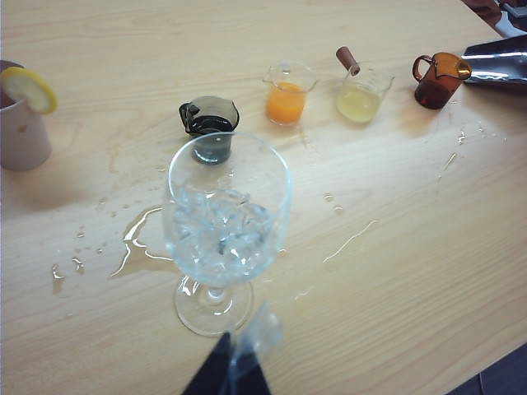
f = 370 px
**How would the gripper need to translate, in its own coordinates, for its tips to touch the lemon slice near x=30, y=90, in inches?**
That's 8.1 inches to the left, 0.1 inches up and 10.6 inches forward.

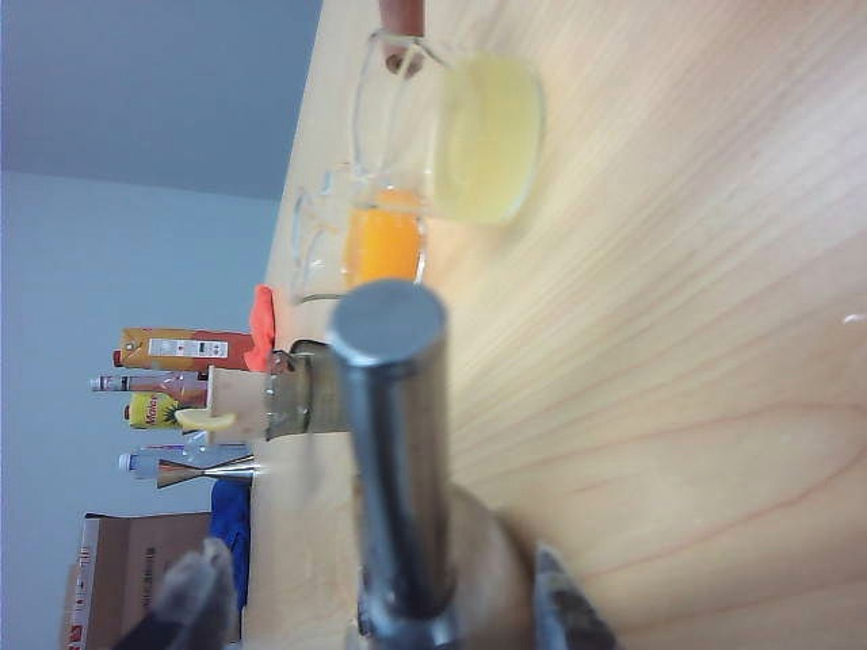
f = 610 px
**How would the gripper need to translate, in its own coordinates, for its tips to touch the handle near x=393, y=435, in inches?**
That's 0.0 inches to the right, 0.5 inches up and 0.6 inches forward.

